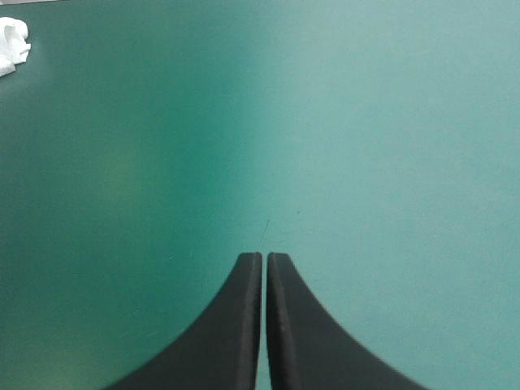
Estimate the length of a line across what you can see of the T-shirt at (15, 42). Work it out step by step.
Real span ≈ 8.3 cm
Edge pixels: (15, 19), (15, 70)
Span in pixels = 70 − 19 = 51 px
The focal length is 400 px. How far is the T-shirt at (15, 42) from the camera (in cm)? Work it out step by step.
Depth = focal length × real span ÷ span in pixels = 400 × 8.3 ÷ 51 = 65.1 cm
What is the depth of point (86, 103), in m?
0.574
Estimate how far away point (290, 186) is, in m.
0.460
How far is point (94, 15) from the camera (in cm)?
66.8
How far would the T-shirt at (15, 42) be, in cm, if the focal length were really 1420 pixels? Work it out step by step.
Depth = focal length × real span ÷ span in pixels = 1420 × 8.3 ÷ 51 = 231.1 cm
